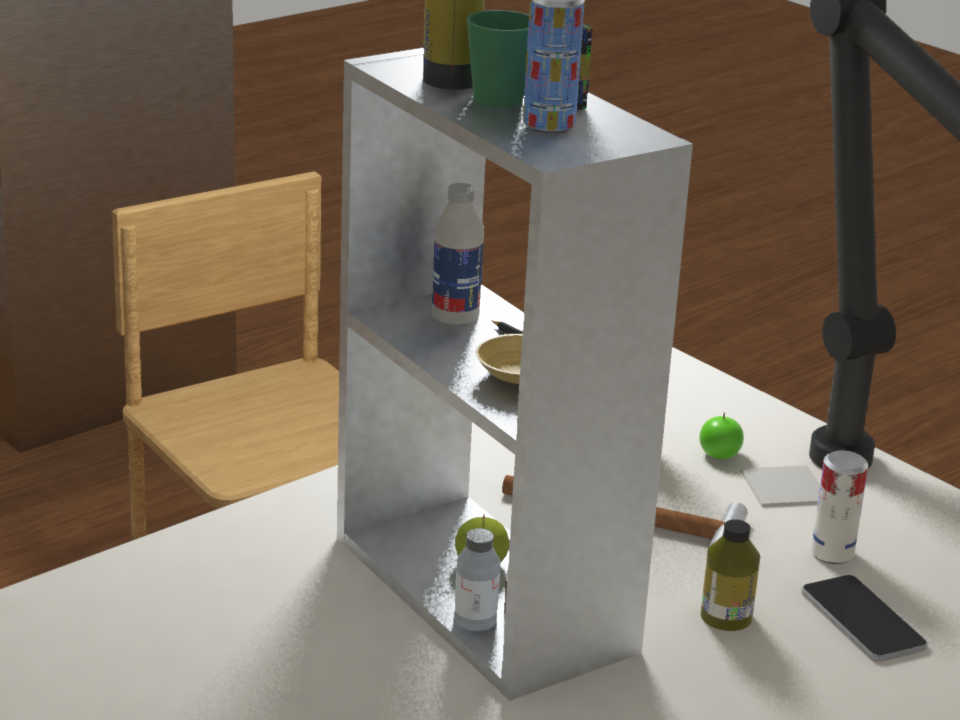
The direct distance between the cup at (x=498, y=56) and the can at (x=839, y=507) works out to 0.74 meters.
From the viewpoint of this photo, the cup at (x=498, y=56) is 1.96 meters away.
Seen from the camera, the bottle at (x=730, y=579) lies at a depth of 2.21 meters.
Taking depth into account, the surface at (x=296, y=214) and the surface at (x=734, y=552) are 1.69 meters apart.
The camera depth at the surface at (x=357, y=198) is 2.17 meters.
